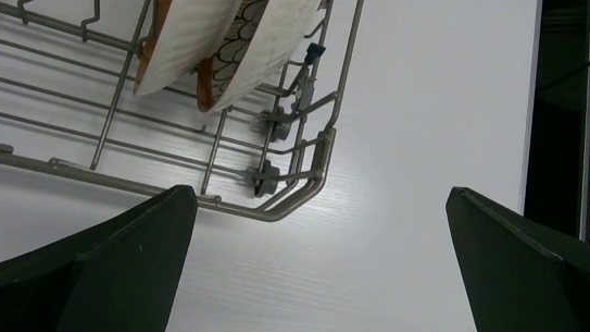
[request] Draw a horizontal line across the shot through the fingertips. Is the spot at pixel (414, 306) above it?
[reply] No.
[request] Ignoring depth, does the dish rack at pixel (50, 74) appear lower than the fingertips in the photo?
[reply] No.
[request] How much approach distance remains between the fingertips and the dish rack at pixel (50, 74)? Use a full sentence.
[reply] The along-axis distance from the fingertips to the dish rack works out to 195 mm.
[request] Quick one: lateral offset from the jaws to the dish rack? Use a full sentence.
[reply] The left/right gap between the gripper fingers and the dish rack measures 228 mm to the left.
